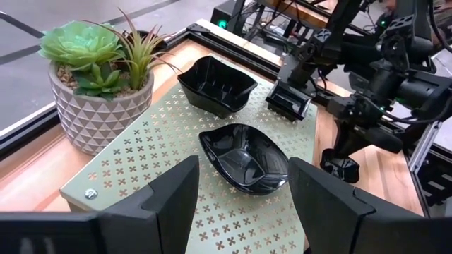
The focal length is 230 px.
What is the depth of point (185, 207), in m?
0.080
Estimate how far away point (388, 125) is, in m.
0.701
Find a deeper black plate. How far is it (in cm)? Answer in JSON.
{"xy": [248, 159], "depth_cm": 24.1}
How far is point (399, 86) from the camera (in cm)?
42.6
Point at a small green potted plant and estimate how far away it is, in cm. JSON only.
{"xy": [102, 92], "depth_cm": 28.3}
